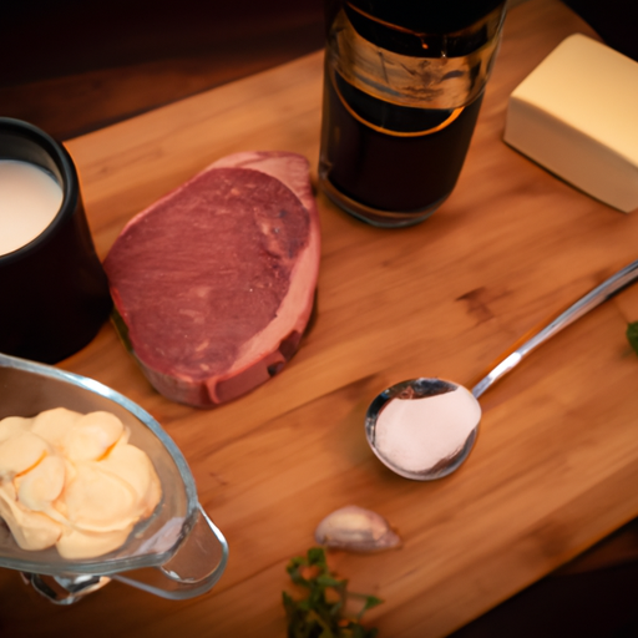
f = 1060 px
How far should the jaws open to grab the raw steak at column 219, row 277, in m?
It's about 0.081 m across.
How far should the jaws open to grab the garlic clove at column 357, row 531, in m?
It's about 0.016 m across.
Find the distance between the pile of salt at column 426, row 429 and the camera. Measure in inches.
Depth: 16.0 in.
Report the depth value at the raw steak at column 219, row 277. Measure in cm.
42.1 cm, roughly.
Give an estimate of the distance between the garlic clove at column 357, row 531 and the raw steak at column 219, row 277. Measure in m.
0.113 m
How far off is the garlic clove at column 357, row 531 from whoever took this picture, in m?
The camera is 0.390 m from the garlic clove at column 357, row 531.
